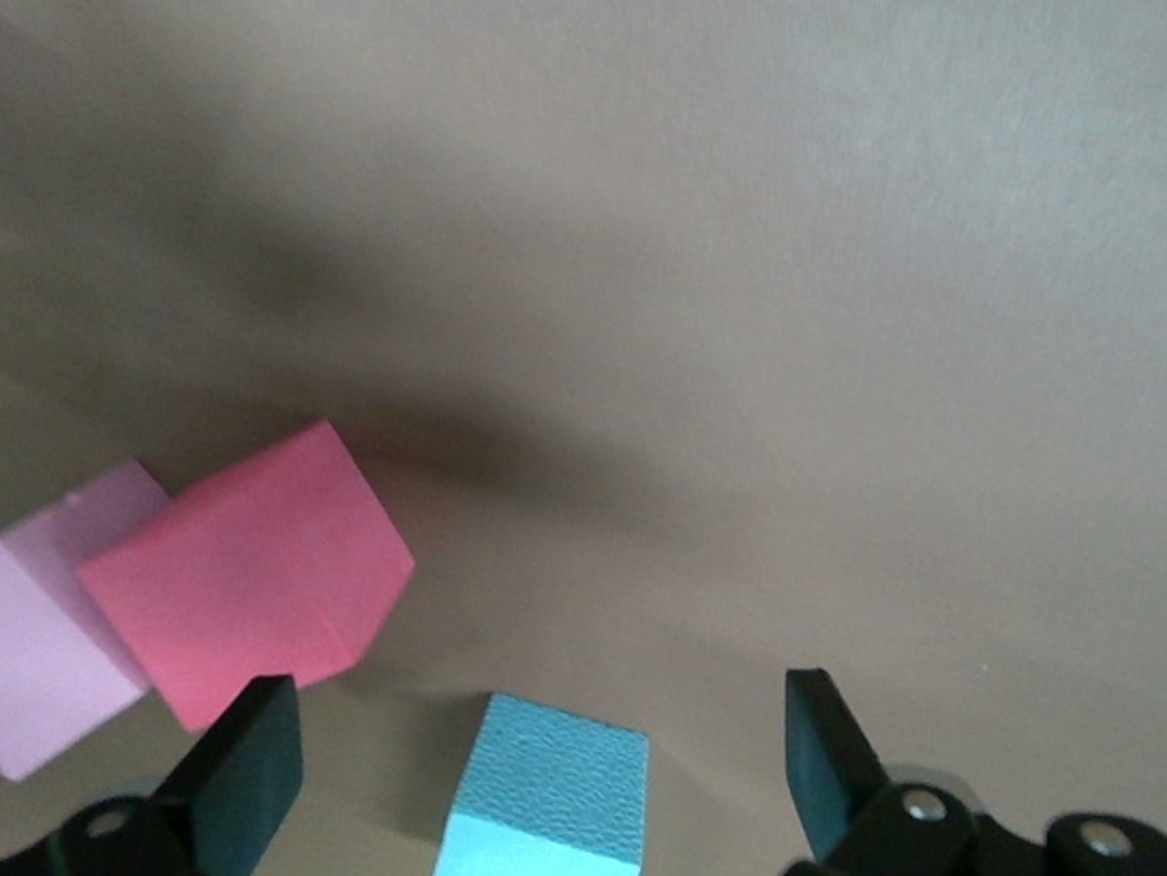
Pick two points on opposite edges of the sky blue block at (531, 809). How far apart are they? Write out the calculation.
Actual span: about 5.9 cm
Opposite edges: (457, 789), (643, 840)
Apparent span = sqrt((643 - 457)^2 + (840 - 789)^2) = 193 px
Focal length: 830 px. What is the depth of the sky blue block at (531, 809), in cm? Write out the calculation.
Depth = focal length * actual span / apparent span = 830 * 5.9 / 193 = 25.4 cm
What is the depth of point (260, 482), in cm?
22.6
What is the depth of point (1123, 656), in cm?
27.1
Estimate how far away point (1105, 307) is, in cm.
24.3
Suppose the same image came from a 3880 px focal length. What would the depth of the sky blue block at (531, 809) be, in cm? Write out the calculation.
Depth = focal length * actual span / apparent span = 3880 * 5.9 / 193 = 118.6 cm
